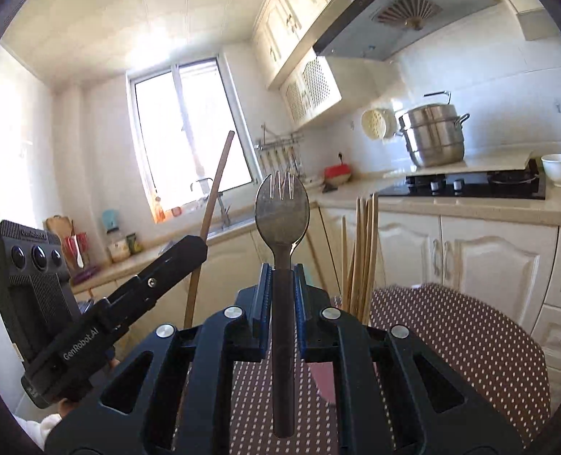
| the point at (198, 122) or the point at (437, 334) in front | the point at (437, 334) |
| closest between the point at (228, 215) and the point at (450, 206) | the point at (450, 206) |
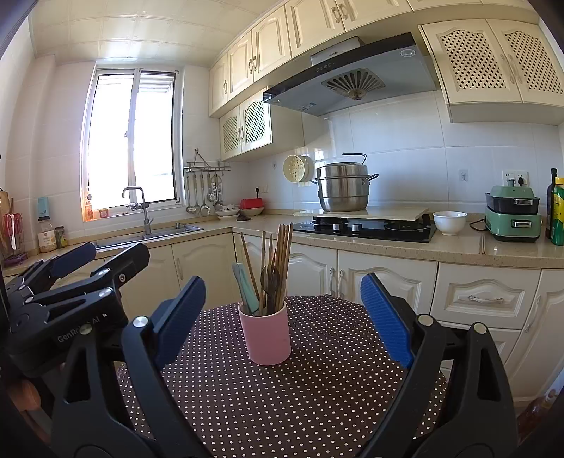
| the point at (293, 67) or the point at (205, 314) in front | the point at (205, 314) |
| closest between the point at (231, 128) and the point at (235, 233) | the point at (235, 233) |
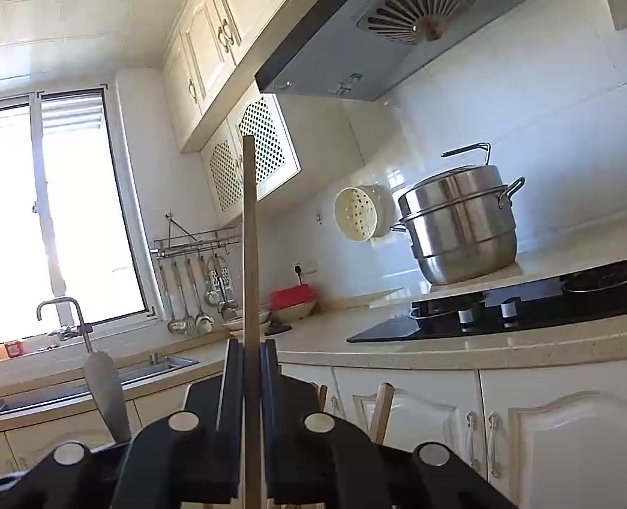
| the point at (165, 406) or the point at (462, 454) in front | the point at (462, 454) |
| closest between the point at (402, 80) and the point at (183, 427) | the point at (183, 427) |
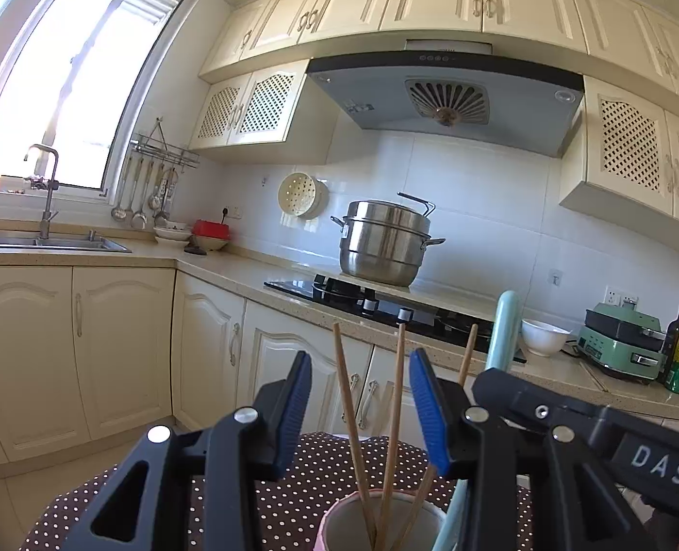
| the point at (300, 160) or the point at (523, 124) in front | the point at (523, 124) |
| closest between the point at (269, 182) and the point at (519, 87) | the point at (519, 87) |
